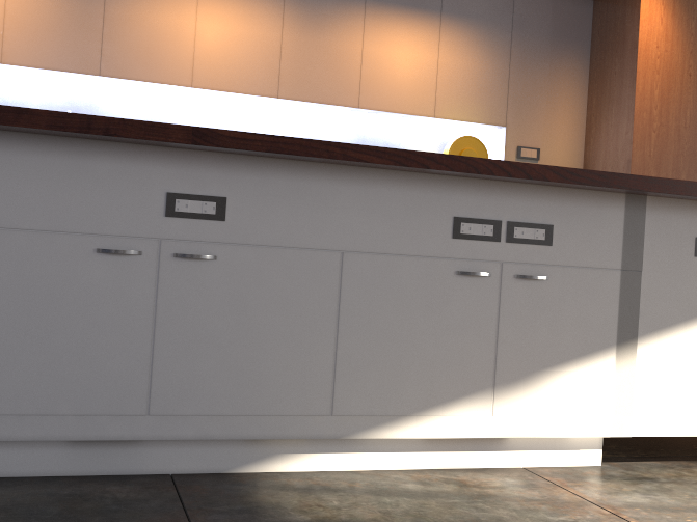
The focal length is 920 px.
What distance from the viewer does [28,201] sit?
2471 millimetres

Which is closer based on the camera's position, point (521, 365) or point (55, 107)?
point (521, 365)

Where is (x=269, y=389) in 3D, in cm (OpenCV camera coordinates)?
(-22, 37, 265)

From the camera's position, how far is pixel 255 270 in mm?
2637

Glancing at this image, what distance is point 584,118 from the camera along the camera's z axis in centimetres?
590

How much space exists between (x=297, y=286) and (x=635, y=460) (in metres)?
1.39

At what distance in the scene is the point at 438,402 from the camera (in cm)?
280

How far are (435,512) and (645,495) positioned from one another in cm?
70

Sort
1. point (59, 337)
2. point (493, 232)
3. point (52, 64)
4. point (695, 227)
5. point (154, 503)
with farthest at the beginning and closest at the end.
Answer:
point (52, 64) → point (695, 227) → point (493, 232) → point (59, 337) → point (154, 503)

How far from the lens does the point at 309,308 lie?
2.68 m

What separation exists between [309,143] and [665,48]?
143 inches

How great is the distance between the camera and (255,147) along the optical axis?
98.8 inches

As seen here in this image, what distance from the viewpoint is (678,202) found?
3.03 metres

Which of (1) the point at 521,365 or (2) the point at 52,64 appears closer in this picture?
(1) the point at 521,365

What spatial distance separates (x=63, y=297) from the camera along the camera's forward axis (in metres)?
2.50

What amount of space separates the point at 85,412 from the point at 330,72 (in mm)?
3330

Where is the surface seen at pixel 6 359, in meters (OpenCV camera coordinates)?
(-0.88, 0.26, 2.47)

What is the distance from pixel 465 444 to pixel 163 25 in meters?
3.26

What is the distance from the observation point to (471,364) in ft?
9.26

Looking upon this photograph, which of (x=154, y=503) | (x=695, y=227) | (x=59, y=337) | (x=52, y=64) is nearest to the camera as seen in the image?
(x=154, y=503)

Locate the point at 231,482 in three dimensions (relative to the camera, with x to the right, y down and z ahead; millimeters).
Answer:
(-321, 611, 2581)

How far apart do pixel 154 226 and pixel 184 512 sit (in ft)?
2.53

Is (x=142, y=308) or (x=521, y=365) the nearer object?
(x=142, y=308)
